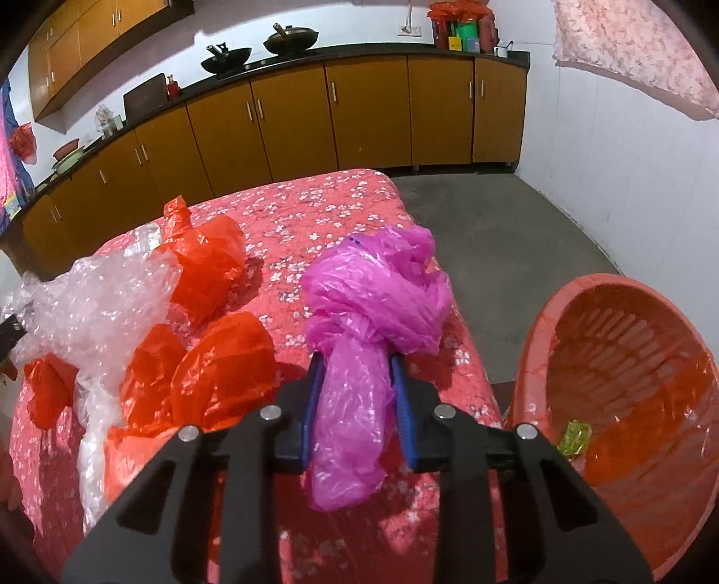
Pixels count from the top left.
The distance from the camera to the small yellow-green wrapper at (574, 438) is 24.2 cm.
The segment joining the small yellow-green wrapper at (574, 438) and the knotted magenta plastic bag at (372, 296) has a length of 36.8 cm.
In camera coordinates, the knotted magenta plastic bag at (372, 296) has a depth of 10.8 cm.
Between the surface at (291, 208) and the surface at (418, 133), the distance is 134.7 cm.
As for the surface at (275, 342) and the surface at (472, 263), the farther away is the surface at (472, 263).
The camera's distance to the surface at (418, 133) comes out to 131.2 cm.
The camera is separated from the surface at (163, 124) by 102.8 cm.
From the viewpoint of this photo, the surface at (532, 124) is 116.4 cm away.
